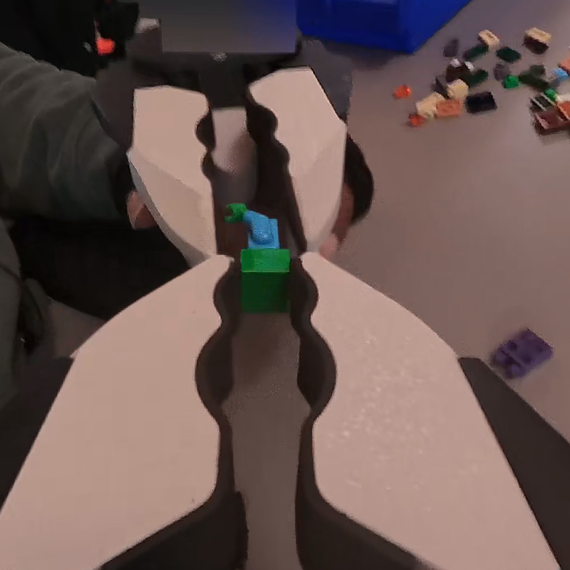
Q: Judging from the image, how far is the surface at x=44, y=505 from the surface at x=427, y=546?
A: 4.6 cm.
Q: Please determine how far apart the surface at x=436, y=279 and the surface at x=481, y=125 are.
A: 13.0 cm.
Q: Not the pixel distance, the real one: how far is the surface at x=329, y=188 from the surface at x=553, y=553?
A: 13.0 cm.
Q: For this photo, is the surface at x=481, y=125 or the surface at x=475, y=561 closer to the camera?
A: The surface at x=475, y=561.
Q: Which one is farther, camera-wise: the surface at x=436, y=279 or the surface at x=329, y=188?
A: The surface at x=436, y=279.
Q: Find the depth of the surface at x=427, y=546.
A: 6.6 cm.
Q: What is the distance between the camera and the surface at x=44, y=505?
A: 6.9 cm.
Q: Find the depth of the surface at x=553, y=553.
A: 6.6 cm.
